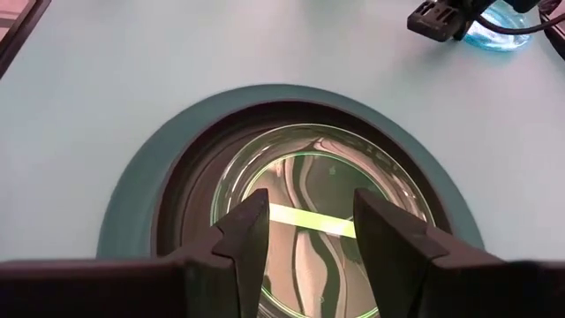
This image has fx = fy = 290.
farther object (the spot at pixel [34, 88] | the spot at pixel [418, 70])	The spot at pixel [418, 70]
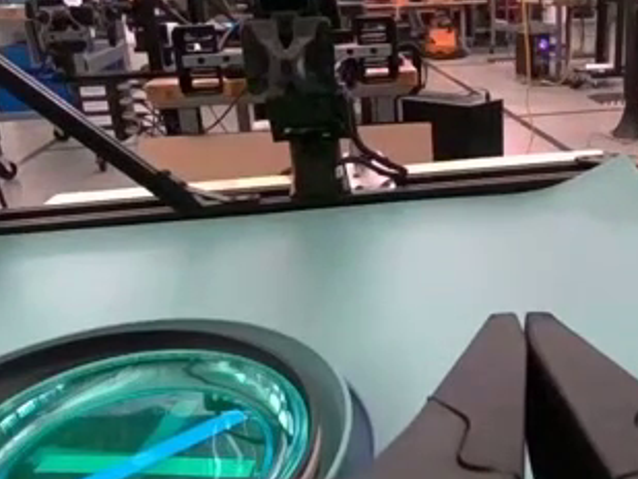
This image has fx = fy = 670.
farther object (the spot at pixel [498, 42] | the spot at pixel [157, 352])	The spot at pixel [498, 42]
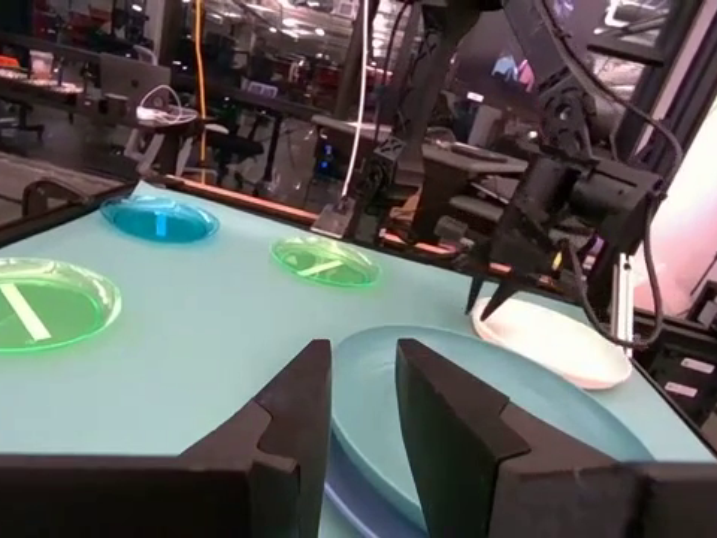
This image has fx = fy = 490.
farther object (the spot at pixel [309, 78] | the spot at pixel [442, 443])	The spot at pixel [309, 78]
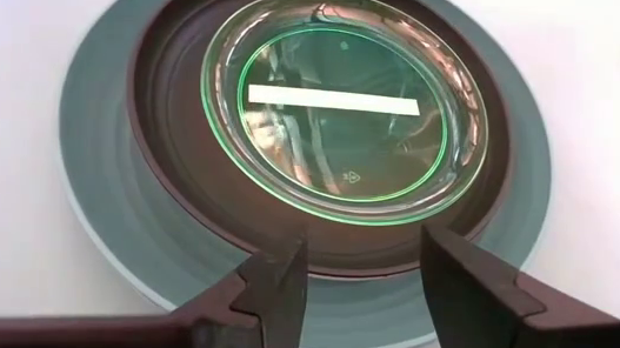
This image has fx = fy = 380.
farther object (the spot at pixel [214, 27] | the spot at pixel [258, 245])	The spot at pixel [214, 27]
